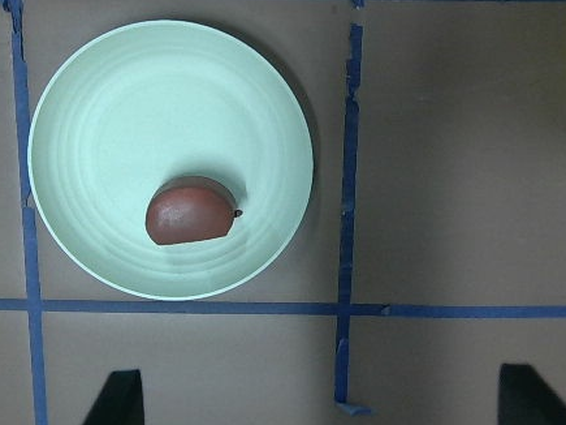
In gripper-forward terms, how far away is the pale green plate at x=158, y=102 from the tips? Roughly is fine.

approximately 29 cm

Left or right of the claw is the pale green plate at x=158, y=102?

left

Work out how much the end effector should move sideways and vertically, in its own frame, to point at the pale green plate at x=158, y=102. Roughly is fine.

left: 10 cm, then up: 7 cm

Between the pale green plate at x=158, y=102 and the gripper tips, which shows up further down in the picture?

the gripper tips

